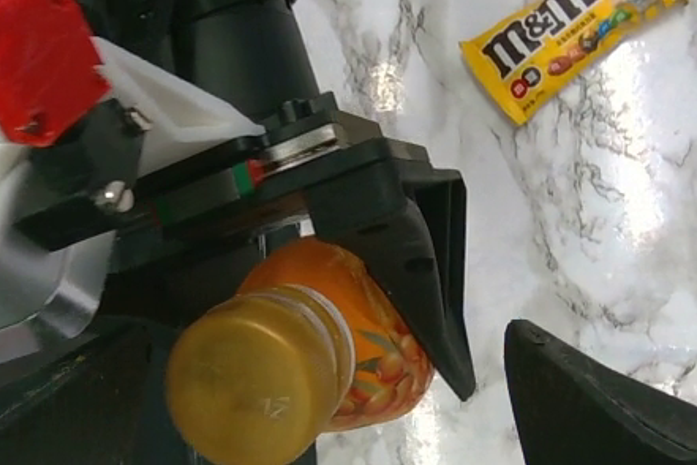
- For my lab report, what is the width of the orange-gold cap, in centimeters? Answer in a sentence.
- The real-world width of the orange-gold cap is close to 4.3 centimeters.
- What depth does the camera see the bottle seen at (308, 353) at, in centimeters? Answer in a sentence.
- Measured from the camera, the bottle seen at (308, 353) is 14.1 centimeters away.
